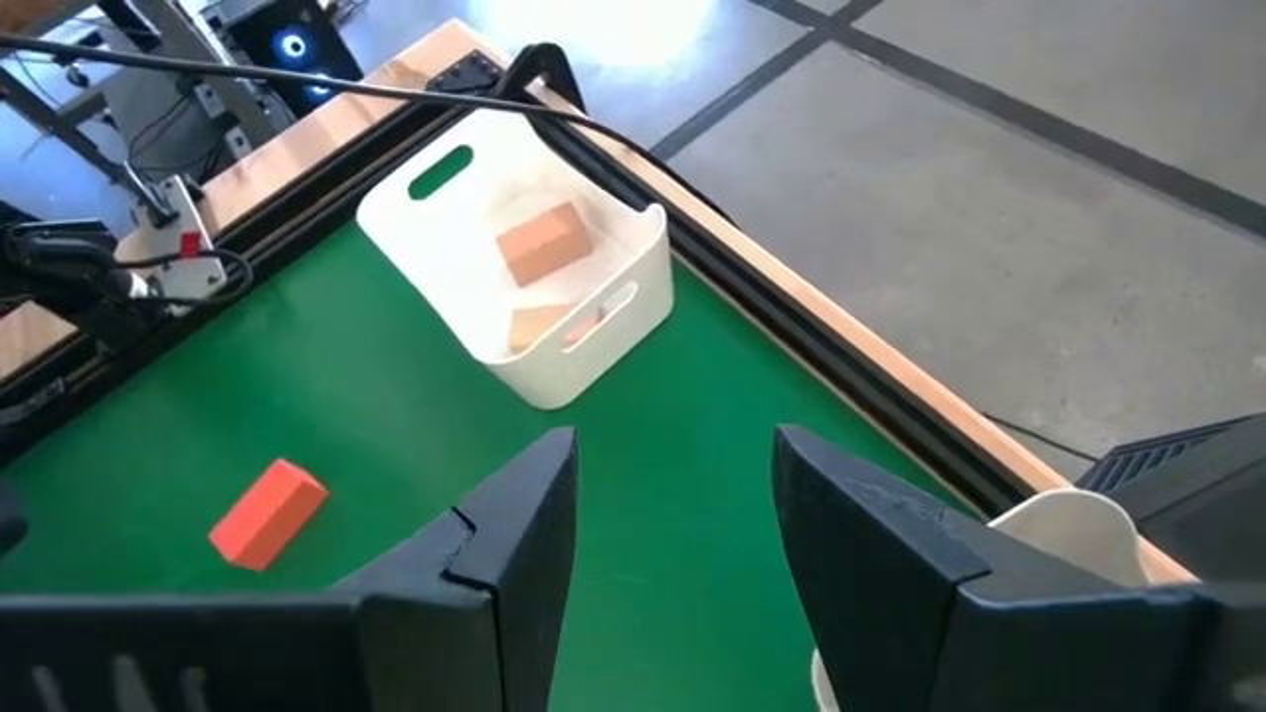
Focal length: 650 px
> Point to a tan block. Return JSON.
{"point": [541, 242]}
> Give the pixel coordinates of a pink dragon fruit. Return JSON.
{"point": null}
